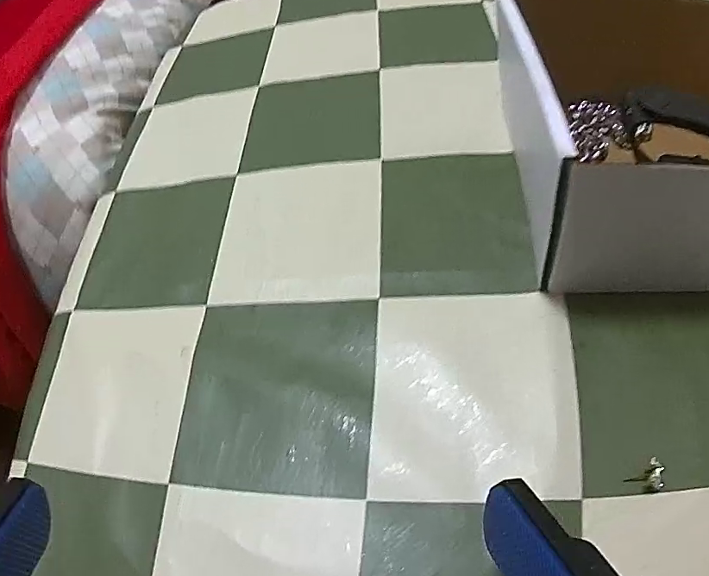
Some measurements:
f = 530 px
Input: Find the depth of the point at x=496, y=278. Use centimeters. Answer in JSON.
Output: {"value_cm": 21.0}
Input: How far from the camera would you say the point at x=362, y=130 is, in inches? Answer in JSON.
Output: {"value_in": 10.7}
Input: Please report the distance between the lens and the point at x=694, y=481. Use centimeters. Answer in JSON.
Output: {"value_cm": 15.2}
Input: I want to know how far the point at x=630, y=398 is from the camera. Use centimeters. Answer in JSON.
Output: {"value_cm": 17.3}
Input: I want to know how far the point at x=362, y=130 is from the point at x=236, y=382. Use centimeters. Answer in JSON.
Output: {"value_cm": 14.8}
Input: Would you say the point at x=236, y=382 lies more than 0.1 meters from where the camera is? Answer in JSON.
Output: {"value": true}
